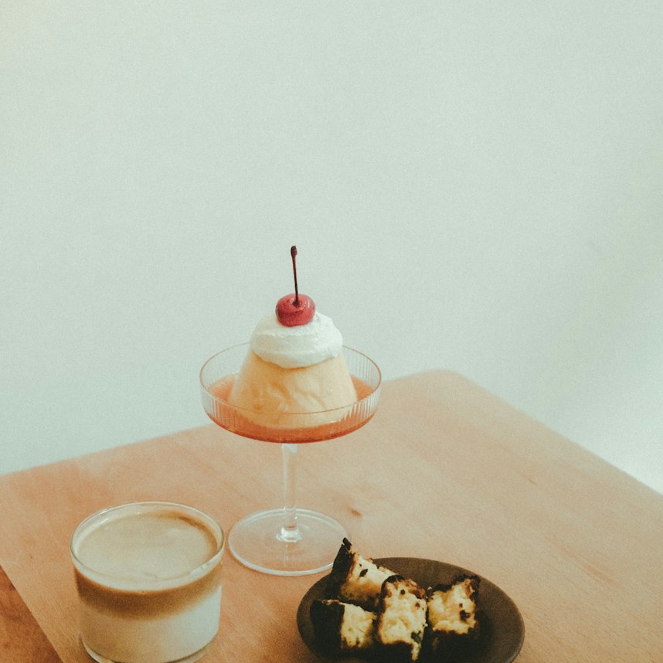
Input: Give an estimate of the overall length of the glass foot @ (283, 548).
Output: 7.0 cm.
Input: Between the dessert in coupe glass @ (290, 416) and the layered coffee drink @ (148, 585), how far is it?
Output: 14.5 cm.
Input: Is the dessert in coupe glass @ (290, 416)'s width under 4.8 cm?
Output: Nope.
